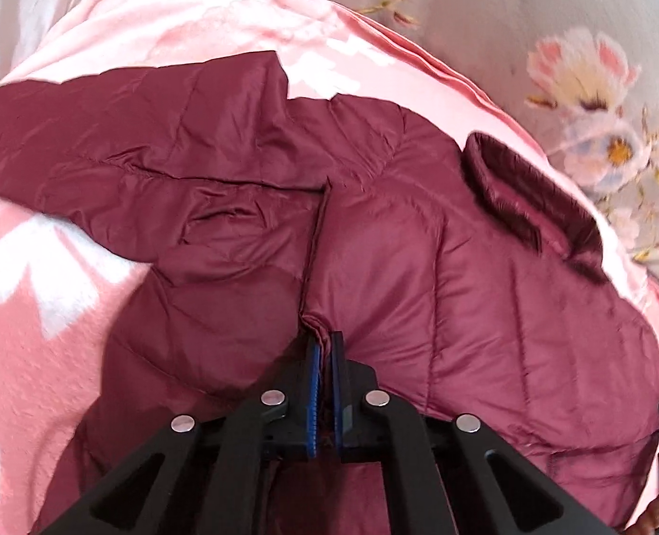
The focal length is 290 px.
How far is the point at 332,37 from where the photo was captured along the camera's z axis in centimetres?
33.4

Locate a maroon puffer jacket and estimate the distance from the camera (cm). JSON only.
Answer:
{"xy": [468, 265], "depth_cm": 17.1}

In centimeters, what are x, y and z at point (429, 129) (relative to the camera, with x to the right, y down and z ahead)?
(9.6, -13.1, 24.6)

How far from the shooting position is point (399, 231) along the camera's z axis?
0.161 metres

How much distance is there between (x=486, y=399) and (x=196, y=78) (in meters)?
0.281

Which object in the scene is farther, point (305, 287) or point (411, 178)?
point (411, 178)

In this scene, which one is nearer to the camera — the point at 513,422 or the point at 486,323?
the point at 513,422

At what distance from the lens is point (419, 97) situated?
1.071 ft

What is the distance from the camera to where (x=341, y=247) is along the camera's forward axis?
0.460ft

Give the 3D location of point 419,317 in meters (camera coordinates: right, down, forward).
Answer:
(0.043, 0.024, 0.135)

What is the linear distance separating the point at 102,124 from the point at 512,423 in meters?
0.309

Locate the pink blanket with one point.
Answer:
(40, 265)

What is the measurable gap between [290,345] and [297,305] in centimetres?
1.8

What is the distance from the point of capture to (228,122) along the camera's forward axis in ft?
0.515

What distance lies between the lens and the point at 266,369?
10.1cm

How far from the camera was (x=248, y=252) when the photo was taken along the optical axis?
12.6 cm

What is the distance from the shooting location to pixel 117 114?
0.141 m

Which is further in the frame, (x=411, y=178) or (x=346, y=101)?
(x=346, y=101)

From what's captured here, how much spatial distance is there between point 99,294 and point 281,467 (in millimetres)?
107
